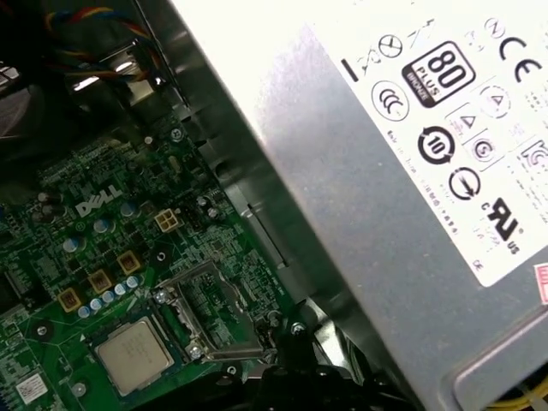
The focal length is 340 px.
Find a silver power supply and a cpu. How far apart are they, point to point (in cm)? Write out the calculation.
Silver power supply: pixel (410, 170), depth: about 5.8 cm
Cpu: pixel (134, 354), depth: about 18.1 cm
Gap across the image: about 13.1 cm
Depth gap = 18.1 - 5.8 = 12.3 cm
Total distance = sqrt(gap across the image^2 + depth gap^2) = sqrt(13.1^2 + 12.3^2) = 18.0 cm
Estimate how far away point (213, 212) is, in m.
0.185
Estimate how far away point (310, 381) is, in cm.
10.4
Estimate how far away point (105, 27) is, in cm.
14.3
